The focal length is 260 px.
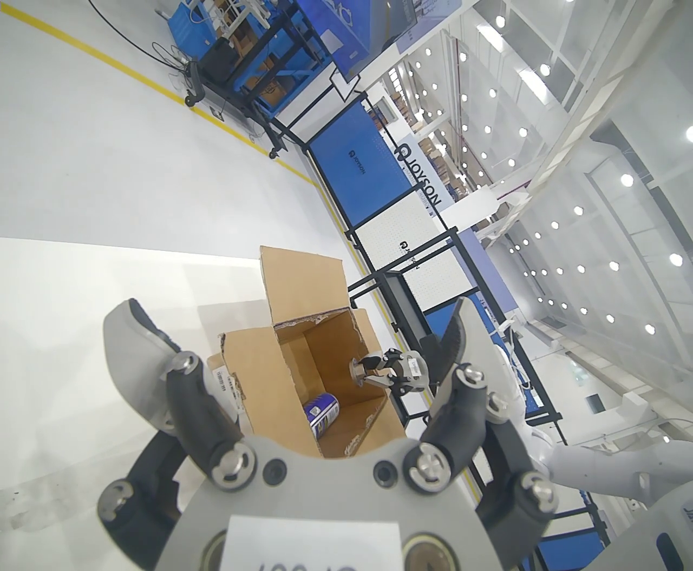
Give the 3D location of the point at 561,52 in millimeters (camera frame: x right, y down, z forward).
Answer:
(2888, -2995, 2869)

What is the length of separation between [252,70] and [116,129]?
1.75 metres

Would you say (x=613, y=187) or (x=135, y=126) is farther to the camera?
(x=613, y=187)

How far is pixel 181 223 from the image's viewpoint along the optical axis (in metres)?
1.38

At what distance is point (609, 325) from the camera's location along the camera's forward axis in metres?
4.57

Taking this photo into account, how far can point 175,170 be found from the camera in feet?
4.94

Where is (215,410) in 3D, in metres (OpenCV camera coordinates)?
(-0.034, 0.035, 0.075)

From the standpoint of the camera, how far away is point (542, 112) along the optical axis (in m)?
3.46

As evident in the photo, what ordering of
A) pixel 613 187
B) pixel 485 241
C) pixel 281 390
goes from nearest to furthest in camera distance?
pixel 281 390
pixel 613 187
pixel 485 241

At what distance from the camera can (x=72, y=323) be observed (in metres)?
0.30

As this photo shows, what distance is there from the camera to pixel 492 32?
335.7 centimetres

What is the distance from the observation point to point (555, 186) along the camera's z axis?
4.35 metres

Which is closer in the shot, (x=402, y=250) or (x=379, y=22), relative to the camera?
(x=379, y=22)

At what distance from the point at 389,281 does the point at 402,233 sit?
7.354 feet

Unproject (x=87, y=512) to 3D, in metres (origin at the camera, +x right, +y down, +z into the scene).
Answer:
(-0.244, 0.222, 0.228)

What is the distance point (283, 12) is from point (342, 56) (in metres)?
0.62

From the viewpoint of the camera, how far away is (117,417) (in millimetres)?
296

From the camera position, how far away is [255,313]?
0.60 m

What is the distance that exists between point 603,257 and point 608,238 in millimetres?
407

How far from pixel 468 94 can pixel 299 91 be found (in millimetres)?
3486

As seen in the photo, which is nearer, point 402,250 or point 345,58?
point 345,58

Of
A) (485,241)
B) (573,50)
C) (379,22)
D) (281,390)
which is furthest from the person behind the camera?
(485,241)

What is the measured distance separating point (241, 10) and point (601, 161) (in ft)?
16.00
